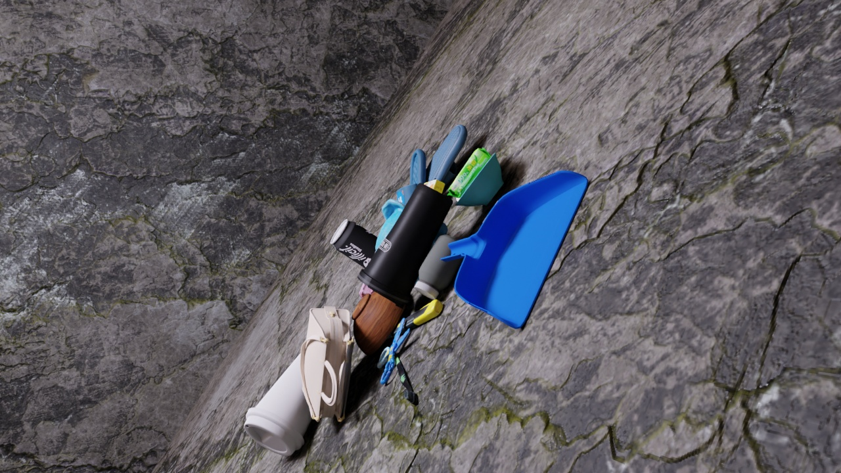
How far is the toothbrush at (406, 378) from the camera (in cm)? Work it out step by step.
Edges: (395, 357), (417, 405)
Actual size parallel to the image plane ≈ 8.6 cm
Size in pixels = √((417 − 395)² + (405 − 357)²) = 53 px
Focal length ≈ 600 px
Distance from the camera = focal length × actual size ÷ size in pixels = 600 × 8.6 ÷ 53 = 97.4 cm
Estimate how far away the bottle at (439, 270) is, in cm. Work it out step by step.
Edges: (454, 238), (421, 294)
Actual size parallel to the image plane ≈ 11.4 cm
Size in pixels = √((454 − 421)² + (294 − 238)²) = 65 px
Distance from the camera = focal length × actual size ÷ size in pixels = 600 × 11.4 ÷ 65 = 105.2 cm
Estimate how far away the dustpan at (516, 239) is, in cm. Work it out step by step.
Edges: (570, 171), (501, 321)
Actual size parallel to the image plane ≈ 25.3 cm
Size in pixels = √((570 − 501)² + (321 − 171)²) = 165 px
Distance from the camera = focal length × actual size ÷ size in pixels = 600 × 25.3 ÷ 165 = 92.0 cm
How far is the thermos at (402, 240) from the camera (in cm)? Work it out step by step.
Edges: (437, 191), (380, 295)
Actual size parallel to the image plane ≈ 21.6 cm
Size in pixels = √((437 − 380)² + (295 − 191)²) = 119 px
Distance from the camera = focal length × actual size ÷ size in pixels = 600 × 21.6 ÷ 119 = 108.9 cm
